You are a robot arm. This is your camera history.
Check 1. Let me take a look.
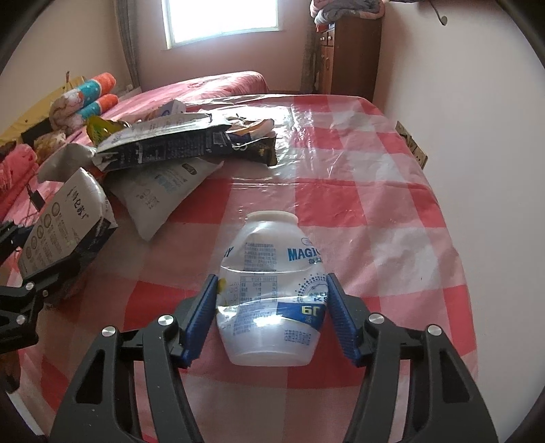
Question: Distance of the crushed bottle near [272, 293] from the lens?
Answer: 100 millimeters.

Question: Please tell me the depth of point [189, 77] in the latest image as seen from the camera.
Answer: 1993 millimeters.

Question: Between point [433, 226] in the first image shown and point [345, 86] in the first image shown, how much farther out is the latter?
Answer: 989 millimeters.

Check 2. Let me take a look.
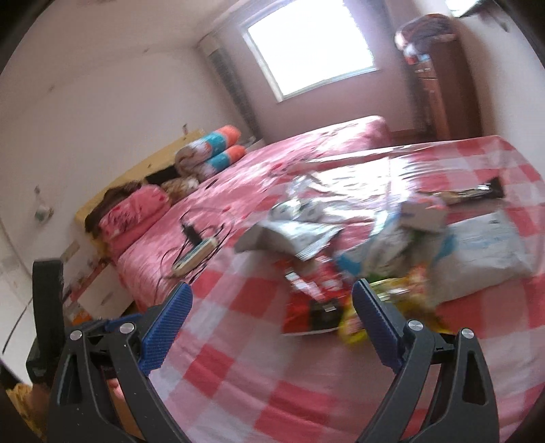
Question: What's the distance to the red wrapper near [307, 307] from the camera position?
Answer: 174 millimeters.

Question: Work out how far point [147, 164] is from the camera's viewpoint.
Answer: 1933 millimeters.

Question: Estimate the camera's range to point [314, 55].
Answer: 1984 millimeters.

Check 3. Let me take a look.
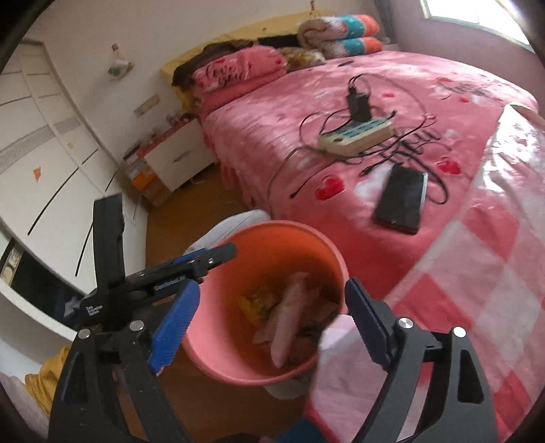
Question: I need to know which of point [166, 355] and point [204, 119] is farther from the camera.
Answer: Point [204, 119].

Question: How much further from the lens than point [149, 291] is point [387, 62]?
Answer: 681 millimeters.

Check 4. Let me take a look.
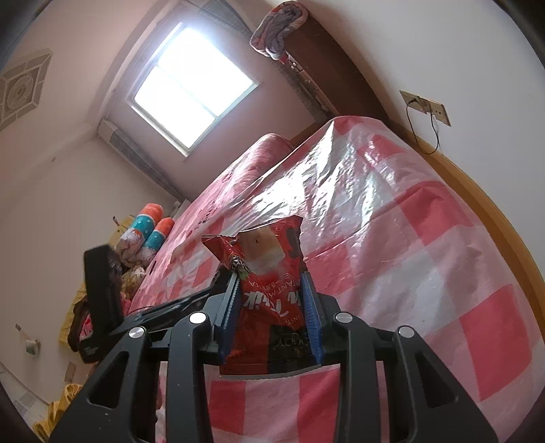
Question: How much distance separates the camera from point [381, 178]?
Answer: 185 millimeters.

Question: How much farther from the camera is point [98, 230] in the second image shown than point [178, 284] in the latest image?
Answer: 803 millimeters.

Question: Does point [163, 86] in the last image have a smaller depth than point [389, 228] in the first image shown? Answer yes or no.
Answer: No.

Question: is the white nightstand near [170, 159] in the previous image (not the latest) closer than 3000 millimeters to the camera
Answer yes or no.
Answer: Yes.

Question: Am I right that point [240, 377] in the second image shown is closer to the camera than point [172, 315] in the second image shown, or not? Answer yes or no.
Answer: No.

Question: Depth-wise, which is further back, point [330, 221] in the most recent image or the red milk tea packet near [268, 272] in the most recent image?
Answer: Point [330, 221] in the most recent image.

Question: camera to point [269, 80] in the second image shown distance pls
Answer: 2408 millimeters.

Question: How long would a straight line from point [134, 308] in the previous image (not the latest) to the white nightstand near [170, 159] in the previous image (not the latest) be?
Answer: 1557 millimeters.

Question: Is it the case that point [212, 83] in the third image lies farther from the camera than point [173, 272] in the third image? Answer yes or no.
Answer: Yes.

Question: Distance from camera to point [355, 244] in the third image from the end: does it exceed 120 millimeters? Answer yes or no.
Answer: Yes.

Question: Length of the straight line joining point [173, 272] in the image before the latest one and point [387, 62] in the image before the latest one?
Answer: 1417 millimeters.

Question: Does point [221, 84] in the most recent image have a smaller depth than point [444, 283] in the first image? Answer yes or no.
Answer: No.

